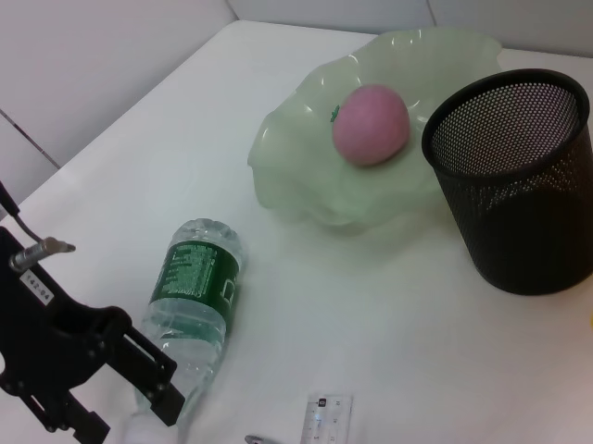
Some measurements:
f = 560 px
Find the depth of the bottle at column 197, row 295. 15.7 in
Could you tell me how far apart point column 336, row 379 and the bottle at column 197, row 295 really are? 4.5 in
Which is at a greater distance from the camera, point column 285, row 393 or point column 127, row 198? Point column 127, row 198
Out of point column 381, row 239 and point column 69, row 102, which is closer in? Point column 381, row 239
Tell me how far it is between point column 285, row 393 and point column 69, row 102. 24.6 in
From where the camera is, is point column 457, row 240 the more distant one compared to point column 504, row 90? Yes
